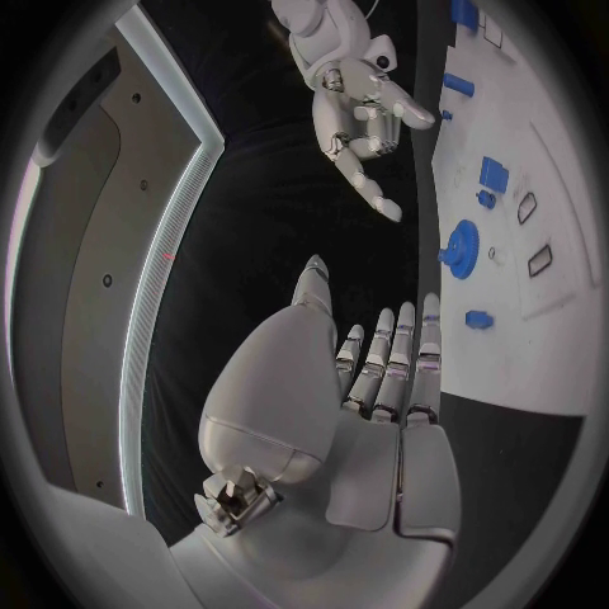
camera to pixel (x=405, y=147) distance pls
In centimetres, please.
about 68.8 cm
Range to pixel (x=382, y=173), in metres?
about 0.684 m
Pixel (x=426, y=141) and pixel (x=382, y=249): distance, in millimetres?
about 359 mm
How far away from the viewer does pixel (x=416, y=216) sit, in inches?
about 23.5 in
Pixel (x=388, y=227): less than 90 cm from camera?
yes
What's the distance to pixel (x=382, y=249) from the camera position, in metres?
about 0.617 m
